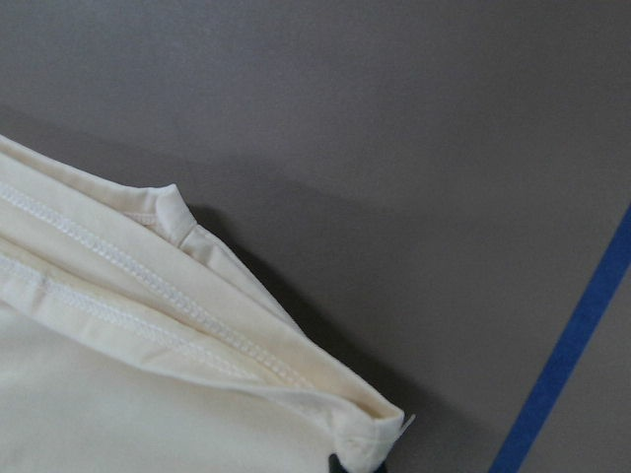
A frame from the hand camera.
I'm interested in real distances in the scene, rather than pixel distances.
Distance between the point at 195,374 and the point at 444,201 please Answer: 4.9 inches
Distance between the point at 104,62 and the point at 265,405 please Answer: 6.8 inches
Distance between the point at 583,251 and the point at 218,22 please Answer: 7.1 inches
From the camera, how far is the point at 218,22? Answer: 7.9 inches
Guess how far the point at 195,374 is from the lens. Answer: 7.5 inches
